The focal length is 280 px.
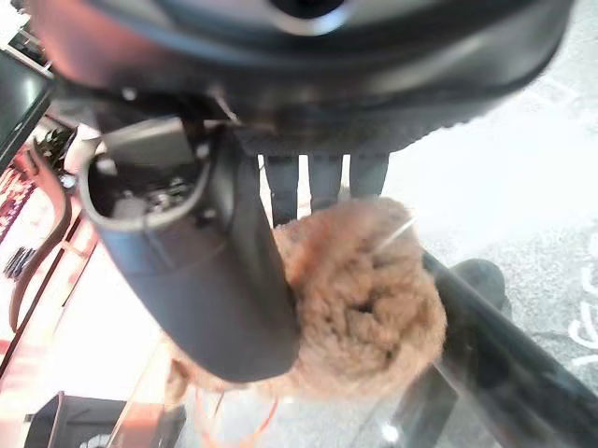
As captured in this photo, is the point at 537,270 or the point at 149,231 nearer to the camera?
the point at 149,231

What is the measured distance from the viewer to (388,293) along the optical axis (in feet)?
0.253

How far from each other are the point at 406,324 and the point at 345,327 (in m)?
0.018

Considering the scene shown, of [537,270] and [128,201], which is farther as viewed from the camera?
[537,270]

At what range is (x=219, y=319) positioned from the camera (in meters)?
0.067

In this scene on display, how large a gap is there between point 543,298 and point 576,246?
101 millimetres

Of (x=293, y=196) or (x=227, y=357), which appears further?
(x=293, y=196)

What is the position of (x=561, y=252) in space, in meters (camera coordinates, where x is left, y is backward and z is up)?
(-0.431, -0.455, -0.036)

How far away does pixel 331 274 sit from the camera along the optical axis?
3.00 inches

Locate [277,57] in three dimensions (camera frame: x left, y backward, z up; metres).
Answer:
(0.003, -0.042, 0.026)

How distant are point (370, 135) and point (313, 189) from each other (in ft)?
0.124

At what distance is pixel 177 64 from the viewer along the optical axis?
4.3 centimetres

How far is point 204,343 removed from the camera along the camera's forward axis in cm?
6.9

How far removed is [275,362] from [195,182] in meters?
0.048

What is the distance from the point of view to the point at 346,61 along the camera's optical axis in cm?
4.4

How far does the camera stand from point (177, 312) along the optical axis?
2.53 inches

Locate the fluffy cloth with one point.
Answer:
(363, 300)

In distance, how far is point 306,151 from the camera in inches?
2.71
